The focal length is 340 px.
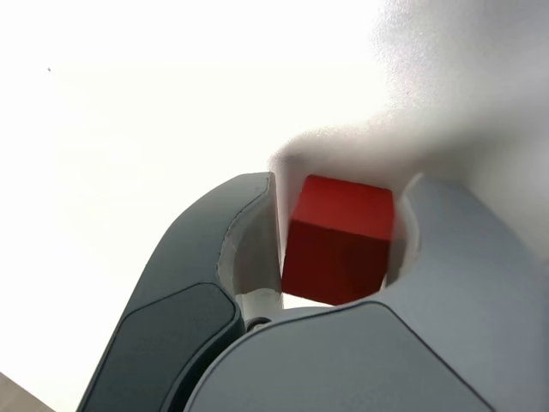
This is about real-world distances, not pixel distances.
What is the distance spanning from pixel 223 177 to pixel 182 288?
3.63 inches

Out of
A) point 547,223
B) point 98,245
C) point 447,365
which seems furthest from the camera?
point 98,245

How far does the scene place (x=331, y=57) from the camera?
0.122 meters

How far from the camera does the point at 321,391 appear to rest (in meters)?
0.050

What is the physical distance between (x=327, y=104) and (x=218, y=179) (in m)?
0.064

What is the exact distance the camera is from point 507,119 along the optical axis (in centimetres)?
11.6

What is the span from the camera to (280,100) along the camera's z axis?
0.445 ft

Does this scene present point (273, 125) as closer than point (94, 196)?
Yes

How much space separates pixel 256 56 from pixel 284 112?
2.4 centimetres

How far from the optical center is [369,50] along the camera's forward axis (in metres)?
0.117

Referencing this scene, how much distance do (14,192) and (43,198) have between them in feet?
0.077

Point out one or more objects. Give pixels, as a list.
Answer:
- red cube (339,241)

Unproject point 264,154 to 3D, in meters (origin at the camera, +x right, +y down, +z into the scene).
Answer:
(-0.003, -0.023, 0.150)

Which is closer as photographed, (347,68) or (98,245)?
(347,68)

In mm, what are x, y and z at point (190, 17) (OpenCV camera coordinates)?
(-31, -73, 128)

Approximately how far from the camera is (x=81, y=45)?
14.8 centimetres

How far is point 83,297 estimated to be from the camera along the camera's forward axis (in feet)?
0.857

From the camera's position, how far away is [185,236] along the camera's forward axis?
0.296 feet
